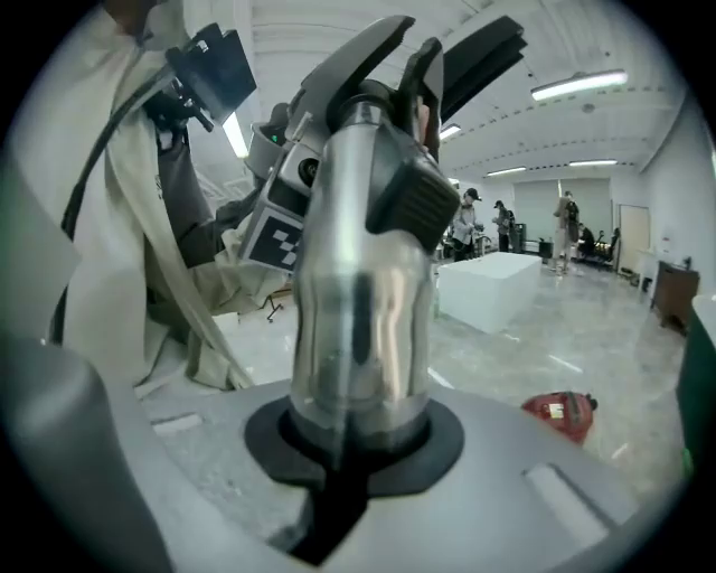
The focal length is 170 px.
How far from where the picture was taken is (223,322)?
1960 mm

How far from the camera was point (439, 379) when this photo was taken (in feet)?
3.31

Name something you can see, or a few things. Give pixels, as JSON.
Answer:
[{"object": "silver wand", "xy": [359, 292]}]

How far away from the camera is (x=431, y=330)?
1587 mm
